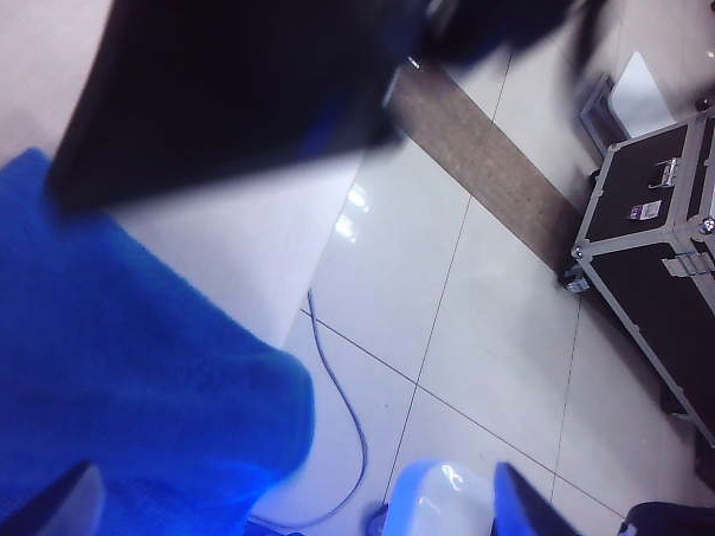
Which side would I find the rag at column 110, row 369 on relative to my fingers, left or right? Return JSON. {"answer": "left"}
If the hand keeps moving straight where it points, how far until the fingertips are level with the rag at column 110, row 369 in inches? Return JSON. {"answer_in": 3.2}
